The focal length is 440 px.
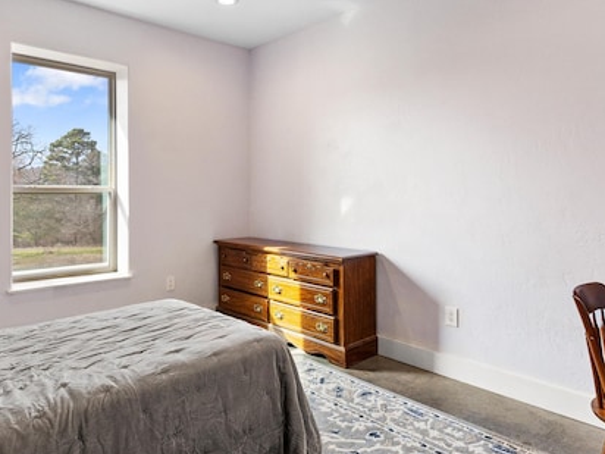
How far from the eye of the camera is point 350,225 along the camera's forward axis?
3.61 m

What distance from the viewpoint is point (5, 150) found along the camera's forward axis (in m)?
2.84

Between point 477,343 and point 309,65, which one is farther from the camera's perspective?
point 309,65

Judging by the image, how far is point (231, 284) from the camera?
4.03 meters

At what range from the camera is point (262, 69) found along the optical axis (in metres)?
4.21

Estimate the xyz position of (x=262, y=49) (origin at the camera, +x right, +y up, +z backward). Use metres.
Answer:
(-0.41, 1.75, -4.21)

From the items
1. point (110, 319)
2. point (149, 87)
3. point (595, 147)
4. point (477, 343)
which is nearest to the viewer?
point (110, 319)

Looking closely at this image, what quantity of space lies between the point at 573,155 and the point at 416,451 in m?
1.75

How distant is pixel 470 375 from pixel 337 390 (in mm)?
867

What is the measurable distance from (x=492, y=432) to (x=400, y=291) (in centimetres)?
111

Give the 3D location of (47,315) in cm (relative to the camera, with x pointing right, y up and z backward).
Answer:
(-188, -65, -313)

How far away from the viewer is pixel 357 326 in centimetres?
329

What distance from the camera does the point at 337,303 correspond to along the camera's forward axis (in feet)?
10.5

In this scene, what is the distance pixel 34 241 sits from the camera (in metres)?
3.19

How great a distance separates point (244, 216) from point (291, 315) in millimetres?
1305

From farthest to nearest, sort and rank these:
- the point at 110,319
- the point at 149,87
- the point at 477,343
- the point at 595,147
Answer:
the point at 149,87 > the point at 477,343 > the point at 595,147 > the point at 110,319

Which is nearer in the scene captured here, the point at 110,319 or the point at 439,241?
the point at 110,319

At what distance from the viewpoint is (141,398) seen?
1.39 metres

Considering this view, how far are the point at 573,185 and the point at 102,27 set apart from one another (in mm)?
3392

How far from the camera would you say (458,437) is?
93.1 inches

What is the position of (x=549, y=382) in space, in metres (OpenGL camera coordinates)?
(1.36, -0.86, -2.70)

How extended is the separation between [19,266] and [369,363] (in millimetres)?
2675

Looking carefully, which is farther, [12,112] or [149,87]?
[149,87]
